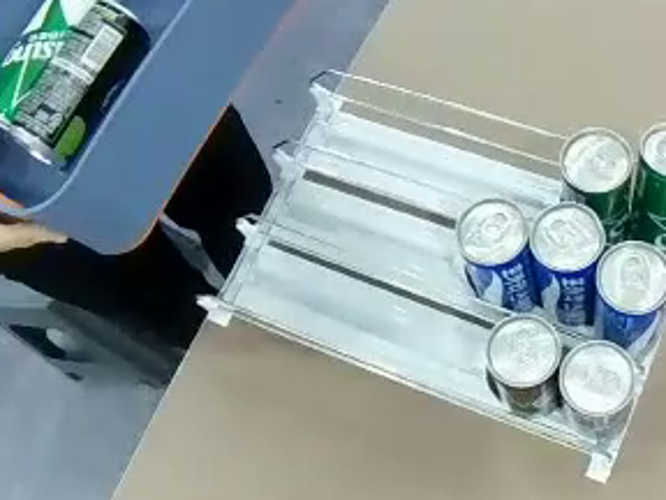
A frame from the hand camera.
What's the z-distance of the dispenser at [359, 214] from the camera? ~75.6cm
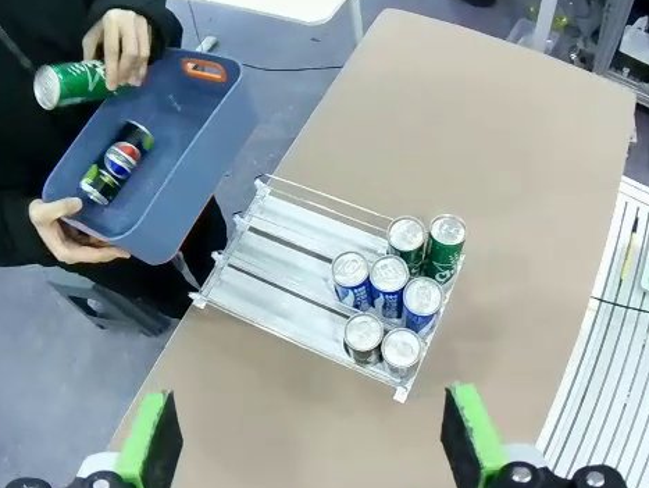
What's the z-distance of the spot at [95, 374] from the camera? ~171.7cm
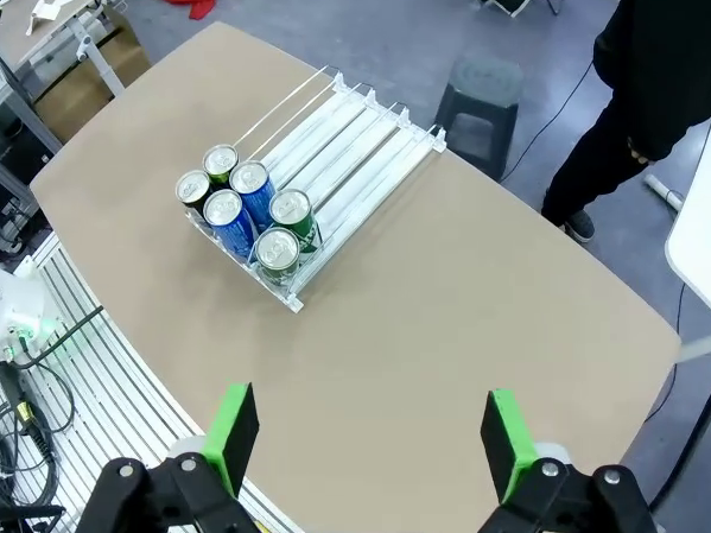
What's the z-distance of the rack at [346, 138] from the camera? ~71.5cm
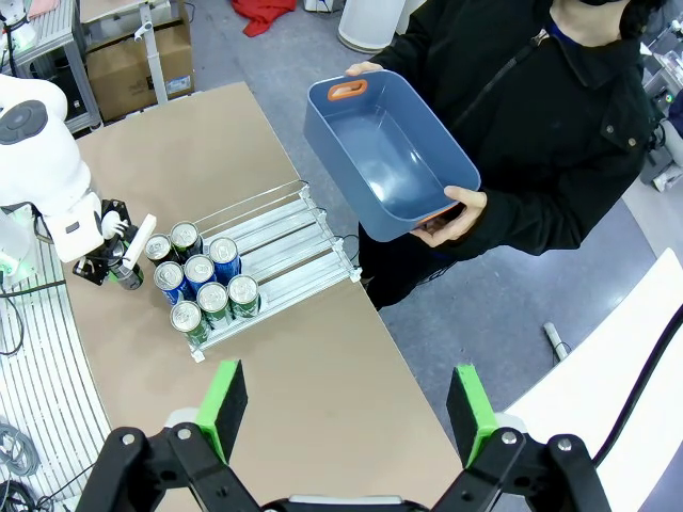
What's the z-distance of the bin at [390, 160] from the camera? ~68.8cm
